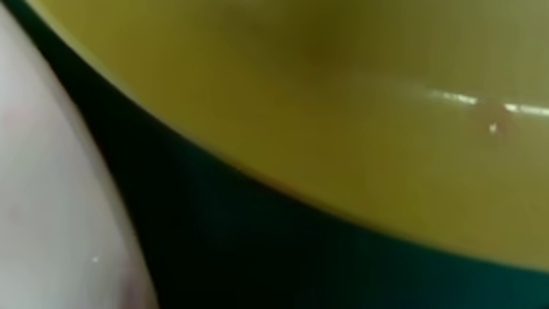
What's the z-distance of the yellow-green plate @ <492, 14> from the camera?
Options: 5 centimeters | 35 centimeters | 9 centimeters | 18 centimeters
9 centimeters
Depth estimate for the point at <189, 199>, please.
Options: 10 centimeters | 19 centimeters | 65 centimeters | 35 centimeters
10 centimeters
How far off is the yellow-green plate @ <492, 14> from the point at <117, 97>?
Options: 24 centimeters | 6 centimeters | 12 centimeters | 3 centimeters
6 centimeters
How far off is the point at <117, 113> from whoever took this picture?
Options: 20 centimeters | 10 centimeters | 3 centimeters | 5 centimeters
10 centimeters
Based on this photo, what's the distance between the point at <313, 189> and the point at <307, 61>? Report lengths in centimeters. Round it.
2 centimeters
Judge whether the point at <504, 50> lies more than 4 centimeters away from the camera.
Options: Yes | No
Yes
